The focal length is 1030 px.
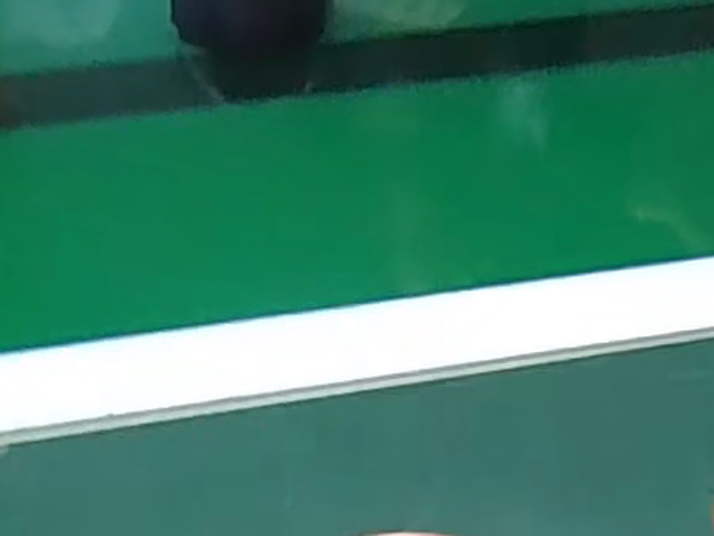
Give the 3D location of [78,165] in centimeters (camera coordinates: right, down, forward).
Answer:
(-29.1, -10.7, 106.4)

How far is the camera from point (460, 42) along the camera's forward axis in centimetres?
119.3

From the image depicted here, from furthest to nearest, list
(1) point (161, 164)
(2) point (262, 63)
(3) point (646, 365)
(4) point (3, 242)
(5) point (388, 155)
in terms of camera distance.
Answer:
(5) point (388, 155) → (1) point (161, 164) → (4) point (3, 242) → (2) point (262, 63) → (3) point (646, 365)

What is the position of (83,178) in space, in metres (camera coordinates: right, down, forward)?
(-0.288, -0.094, 1.072)

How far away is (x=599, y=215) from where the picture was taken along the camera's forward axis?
127.4 centimetres

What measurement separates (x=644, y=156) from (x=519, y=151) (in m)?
0.144

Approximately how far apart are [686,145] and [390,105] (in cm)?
34.2

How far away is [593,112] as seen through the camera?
121.8 centimetres

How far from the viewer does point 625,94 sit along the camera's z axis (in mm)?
1194

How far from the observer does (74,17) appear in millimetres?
1181

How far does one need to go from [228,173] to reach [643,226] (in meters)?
0.506

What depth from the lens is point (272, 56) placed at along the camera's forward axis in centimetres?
59.5

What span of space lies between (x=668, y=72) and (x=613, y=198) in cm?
17.0

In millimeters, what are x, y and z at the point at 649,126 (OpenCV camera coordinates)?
(336, -163, 1203)

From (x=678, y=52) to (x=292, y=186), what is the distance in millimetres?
457

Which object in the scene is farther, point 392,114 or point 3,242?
point 392,114

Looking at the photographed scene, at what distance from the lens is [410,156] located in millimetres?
1248

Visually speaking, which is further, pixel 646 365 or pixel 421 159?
pixel 421 159

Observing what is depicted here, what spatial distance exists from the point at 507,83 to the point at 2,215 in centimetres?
59.5

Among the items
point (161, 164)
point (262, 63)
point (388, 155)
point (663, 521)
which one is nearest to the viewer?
point (663, 521)

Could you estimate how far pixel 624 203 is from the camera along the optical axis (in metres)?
1.260

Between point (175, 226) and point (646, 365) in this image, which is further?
point (175, 226)

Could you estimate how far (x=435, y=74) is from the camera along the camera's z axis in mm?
1210
